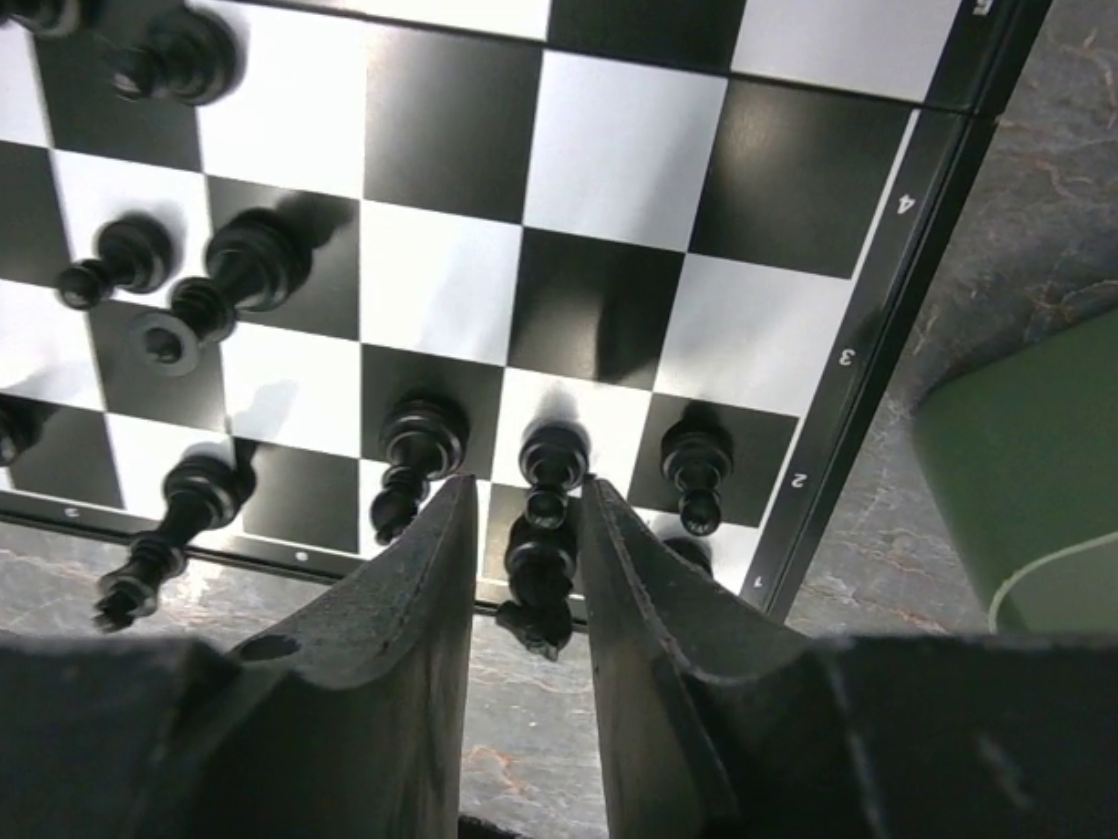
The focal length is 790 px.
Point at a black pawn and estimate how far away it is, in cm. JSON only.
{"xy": [130, 265], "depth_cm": 15.6}
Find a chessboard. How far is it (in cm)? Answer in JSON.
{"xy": [619, 165], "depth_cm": 14.3}
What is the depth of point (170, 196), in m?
0.156
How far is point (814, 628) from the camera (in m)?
0.221
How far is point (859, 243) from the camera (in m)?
0.145
